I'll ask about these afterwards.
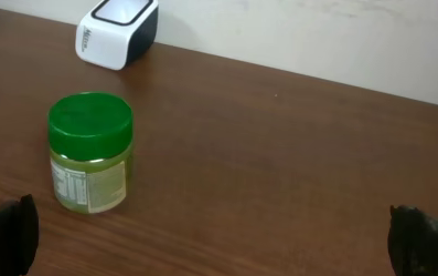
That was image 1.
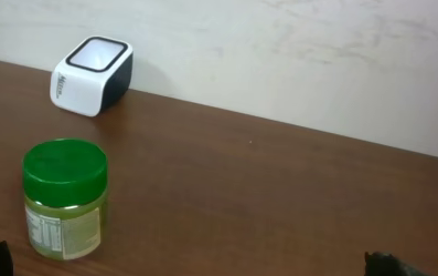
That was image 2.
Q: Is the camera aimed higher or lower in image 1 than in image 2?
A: Lower
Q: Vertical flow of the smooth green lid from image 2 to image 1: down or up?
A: Up
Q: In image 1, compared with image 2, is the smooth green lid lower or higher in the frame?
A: Higher
